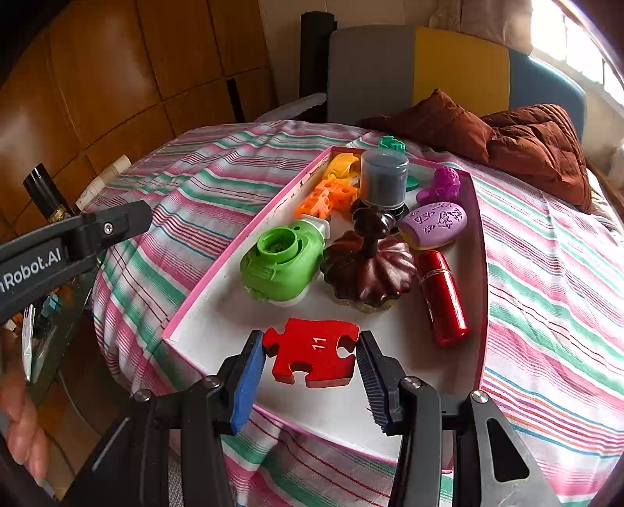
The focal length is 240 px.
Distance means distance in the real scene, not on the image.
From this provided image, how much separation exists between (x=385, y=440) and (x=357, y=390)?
0.036 metres

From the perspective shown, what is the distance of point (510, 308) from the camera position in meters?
0.147

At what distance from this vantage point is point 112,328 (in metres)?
0.180

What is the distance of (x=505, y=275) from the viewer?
0.168 meters

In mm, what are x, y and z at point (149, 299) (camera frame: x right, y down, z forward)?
(-155, 26, 194)

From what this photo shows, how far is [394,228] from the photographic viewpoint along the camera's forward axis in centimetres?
20.6

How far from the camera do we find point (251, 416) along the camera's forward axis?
0.127 metres

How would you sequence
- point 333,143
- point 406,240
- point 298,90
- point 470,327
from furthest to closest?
point 298,90 → point 333,143 → point 406,240 → point 470,327

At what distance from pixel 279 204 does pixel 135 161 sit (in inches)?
35.11

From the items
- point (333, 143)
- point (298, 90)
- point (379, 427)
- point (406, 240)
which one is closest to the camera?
point (379, 427)

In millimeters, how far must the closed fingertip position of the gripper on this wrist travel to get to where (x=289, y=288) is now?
38

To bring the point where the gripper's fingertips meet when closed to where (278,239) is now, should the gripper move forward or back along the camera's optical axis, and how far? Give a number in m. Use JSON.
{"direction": "forward", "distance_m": 0.042}

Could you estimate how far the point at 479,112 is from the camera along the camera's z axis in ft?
1.823

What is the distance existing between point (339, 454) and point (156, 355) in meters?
0.154

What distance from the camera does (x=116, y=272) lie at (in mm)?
229

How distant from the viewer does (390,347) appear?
14.4 centimetres

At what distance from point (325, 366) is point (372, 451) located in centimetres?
6.4

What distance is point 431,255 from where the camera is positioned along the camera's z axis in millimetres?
157

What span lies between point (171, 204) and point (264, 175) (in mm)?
148

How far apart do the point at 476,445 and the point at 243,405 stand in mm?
78

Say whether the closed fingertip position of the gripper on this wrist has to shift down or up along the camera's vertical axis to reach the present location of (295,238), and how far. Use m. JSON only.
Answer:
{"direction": "up", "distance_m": 0.059}

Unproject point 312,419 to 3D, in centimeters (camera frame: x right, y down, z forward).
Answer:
(0.1, 8.5, 12.1)

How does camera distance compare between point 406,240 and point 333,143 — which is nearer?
point 406,240

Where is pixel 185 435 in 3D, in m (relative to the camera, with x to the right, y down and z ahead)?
(-0.035, 0.046, 0.050)

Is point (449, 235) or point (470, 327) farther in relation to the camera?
point (449, 235)

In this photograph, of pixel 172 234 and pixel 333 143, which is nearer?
pixel 172 234

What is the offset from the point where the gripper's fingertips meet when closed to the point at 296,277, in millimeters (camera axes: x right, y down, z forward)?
(-10, -33, 24)
